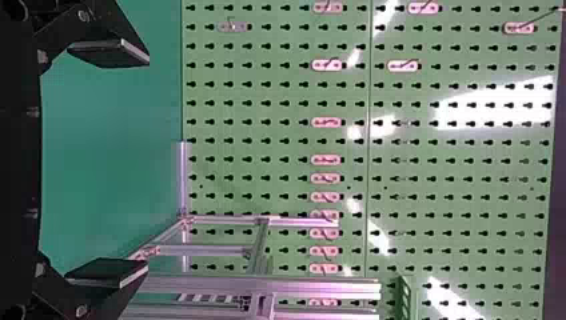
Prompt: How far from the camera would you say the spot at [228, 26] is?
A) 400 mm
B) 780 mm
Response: B) 780 mm

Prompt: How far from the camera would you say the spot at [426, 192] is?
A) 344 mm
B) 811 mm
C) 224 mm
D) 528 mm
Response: B) 811 mm

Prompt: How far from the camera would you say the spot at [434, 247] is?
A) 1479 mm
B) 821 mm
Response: B) 821 mm

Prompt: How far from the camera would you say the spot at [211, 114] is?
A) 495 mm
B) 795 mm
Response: B) 795 mm

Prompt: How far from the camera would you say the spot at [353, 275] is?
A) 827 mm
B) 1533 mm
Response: A) 827 mm

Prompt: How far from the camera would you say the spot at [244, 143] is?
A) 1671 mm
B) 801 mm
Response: B) 801 mm

